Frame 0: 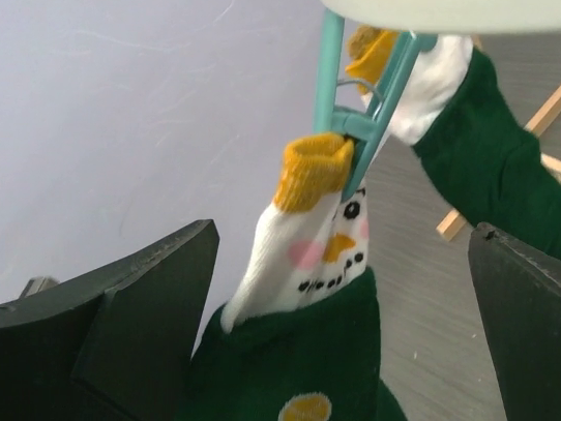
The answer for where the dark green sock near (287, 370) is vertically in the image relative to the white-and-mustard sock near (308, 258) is down.
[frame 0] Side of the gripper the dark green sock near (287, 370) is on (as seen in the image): left
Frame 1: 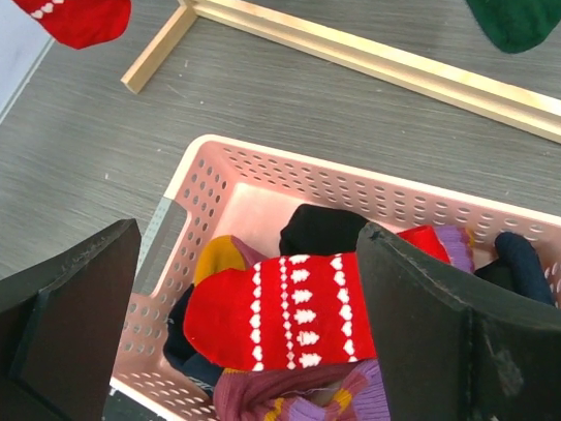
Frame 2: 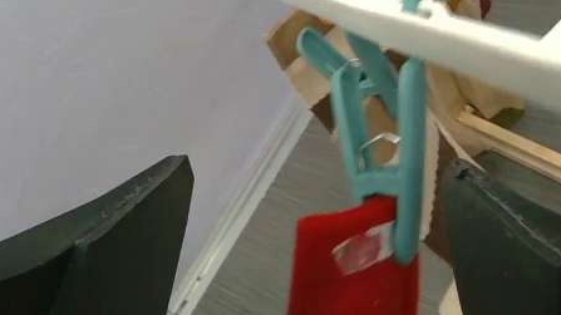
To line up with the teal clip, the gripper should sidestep right.
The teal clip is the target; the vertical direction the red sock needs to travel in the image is up.
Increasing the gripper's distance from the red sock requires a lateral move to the left.
